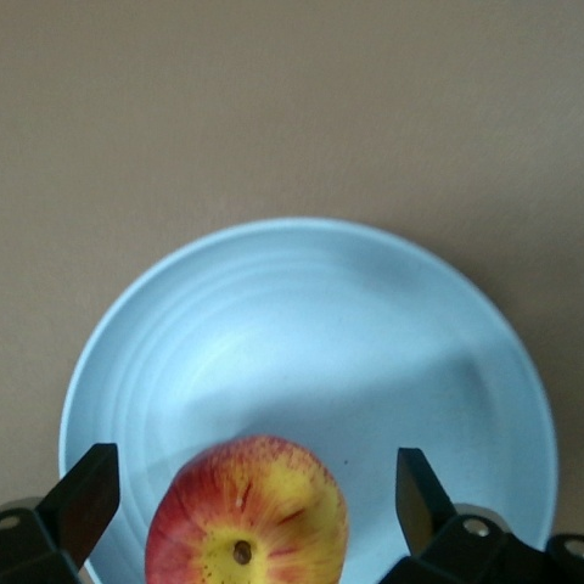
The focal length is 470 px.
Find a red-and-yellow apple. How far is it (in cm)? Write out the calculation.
Pixel: (253, 511)
Edges: (157, 509), (346, 509)
Apparent span = 346 - 157 = 189 px
Actual span ≈ 6.6 cm
Depth = focal length × actual span / apparent span = 470 × 6.6 / 189 = 16.4 cm
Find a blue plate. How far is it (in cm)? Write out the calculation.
Pixel: (321, 333)
Edges: (66, 401), (546, 401)
Apparent span = 546 - 66 = 480 px
Actual span ≈ 18.9 cm
Depth = focal length × actual span / apparent span = 470 × 18.9 / 480 = 18.5 cm
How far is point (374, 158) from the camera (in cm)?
20.5
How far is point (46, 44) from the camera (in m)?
0.215
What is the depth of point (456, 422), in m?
0.198
